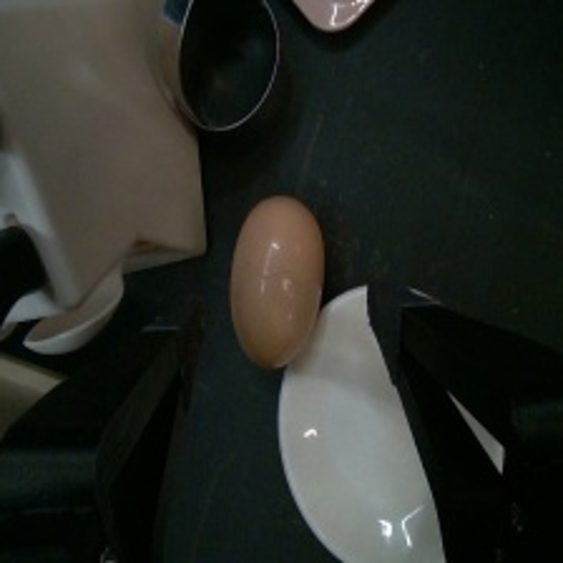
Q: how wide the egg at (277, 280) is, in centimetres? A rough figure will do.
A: ~5 centimetres
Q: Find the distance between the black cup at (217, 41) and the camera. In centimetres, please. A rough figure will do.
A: ~25 centimetres
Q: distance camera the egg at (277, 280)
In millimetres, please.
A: ~183 millimetres
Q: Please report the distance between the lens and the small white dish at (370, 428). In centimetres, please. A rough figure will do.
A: ~19 centimetres
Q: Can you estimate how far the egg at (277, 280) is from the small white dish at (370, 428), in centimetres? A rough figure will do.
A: ~7 centimetres
